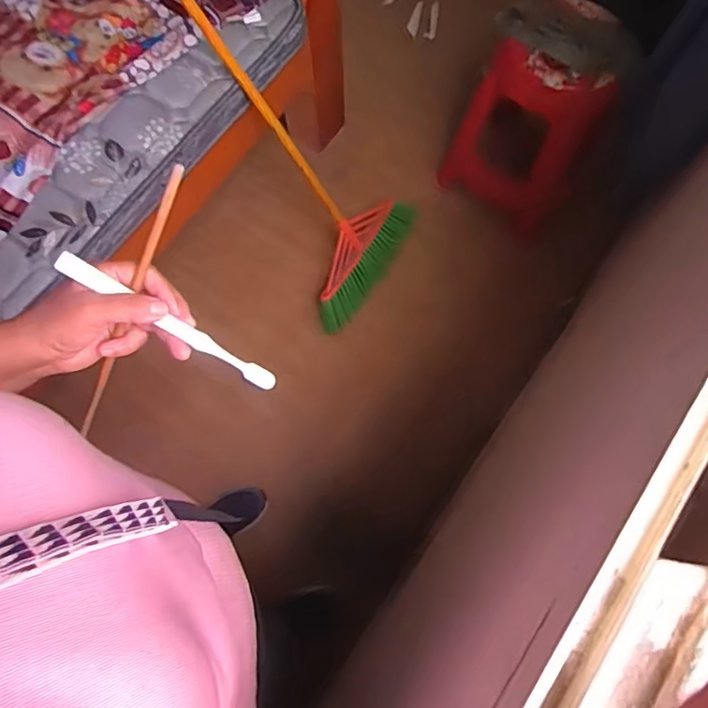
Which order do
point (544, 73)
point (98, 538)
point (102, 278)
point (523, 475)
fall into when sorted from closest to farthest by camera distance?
point (98, 538)
point (102, 278)
point (544, 73)
point (523, 475)

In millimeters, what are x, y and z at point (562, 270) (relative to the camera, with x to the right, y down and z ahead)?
(560, -225, 1500)

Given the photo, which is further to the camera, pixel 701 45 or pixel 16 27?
pixel 701 45

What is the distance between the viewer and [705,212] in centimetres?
130.7

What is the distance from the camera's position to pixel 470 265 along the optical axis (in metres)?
1.560

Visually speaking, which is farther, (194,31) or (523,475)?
(523,475)

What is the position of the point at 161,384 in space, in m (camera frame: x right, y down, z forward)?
(-0.520, 0.082, 1.510)

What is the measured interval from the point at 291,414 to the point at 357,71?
3.493ft

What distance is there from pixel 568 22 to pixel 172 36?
80.9cm

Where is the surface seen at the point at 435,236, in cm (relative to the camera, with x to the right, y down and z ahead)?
(22.5, -32.7, 155.3)

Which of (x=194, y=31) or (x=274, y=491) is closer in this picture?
(x=194, y=31)

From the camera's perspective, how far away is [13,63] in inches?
41.07

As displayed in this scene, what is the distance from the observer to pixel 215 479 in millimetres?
1456

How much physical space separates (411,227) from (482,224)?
7.70 inches

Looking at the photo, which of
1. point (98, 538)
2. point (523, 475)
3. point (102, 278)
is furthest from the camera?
point (523, 475)

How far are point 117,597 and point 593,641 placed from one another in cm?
27.4

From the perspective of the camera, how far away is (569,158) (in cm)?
142.5

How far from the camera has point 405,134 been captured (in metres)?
1.504

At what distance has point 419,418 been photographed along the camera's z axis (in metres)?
1.493

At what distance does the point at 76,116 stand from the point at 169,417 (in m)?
0.774

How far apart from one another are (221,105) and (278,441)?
0.821 metres

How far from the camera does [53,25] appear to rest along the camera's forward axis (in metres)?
1.075

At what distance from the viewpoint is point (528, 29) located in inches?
46.47
